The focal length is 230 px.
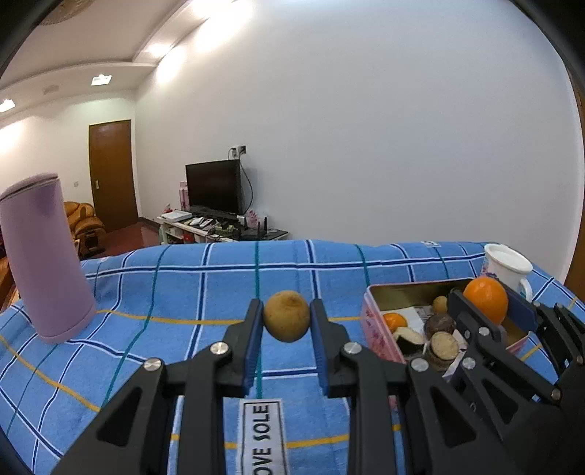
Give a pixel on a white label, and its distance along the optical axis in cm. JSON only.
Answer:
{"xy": [261, 434], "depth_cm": 13.3}

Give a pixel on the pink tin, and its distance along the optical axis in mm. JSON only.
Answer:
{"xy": [376, 322], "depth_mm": 213}

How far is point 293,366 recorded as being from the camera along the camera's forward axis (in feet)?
0.68

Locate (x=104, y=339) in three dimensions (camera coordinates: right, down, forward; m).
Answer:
(-0.233, 0.115, 0.200)

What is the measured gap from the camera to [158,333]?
23.7 cm

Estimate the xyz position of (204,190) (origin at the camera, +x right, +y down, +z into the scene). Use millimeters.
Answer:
(-728, -542, 1869)

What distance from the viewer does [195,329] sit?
0.25 metres

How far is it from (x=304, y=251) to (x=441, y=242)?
10.57 inches

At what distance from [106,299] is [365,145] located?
52.57 inches

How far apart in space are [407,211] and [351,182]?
37.6cm

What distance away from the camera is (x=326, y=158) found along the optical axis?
130.4cm

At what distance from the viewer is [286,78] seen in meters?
1.24

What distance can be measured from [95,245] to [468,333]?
342.6 cm

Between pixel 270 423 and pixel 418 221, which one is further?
pixel 418 221

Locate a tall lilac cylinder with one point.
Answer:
[44,255]

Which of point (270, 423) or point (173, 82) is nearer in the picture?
point (270, 423)

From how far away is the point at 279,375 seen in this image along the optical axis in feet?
0.64

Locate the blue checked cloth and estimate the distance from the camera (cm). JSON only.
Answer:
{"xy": [205, 288], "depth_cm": 29.3}

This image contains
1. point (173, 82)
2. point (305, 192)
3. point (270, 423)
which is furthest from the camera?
point (173, 82)

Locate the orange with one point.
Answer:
(485, 299)

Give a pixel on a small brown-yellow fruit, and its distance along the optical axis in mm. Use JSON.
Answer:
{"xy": [287, 315], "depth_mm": 106}

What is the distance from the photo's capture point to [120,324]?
0.773ft

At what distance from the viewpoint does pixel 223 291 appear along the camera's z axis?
0.29m
